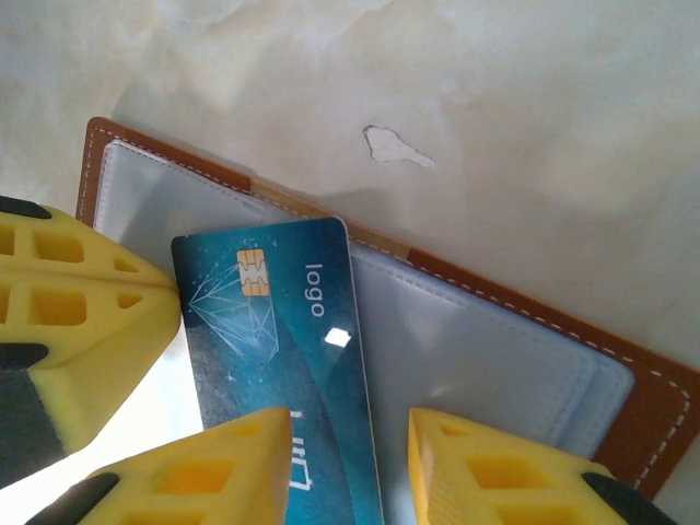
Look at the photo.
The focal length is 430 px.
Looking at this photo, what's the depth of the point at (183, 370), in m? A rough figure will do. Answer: The depth is 0.13 meters.
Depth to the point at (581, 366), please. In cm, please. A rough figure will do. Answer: Estimated at 8 centimeters.
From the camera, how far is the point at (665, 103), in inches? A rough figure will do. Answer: Somewhere near 3 inches.
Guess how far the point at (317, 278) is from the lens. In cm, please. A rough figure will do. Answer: That's 9 centimeters.
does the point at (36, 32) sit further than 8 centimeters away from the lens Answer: Yes
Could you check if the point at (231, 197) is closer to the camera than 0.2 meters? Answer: Yes
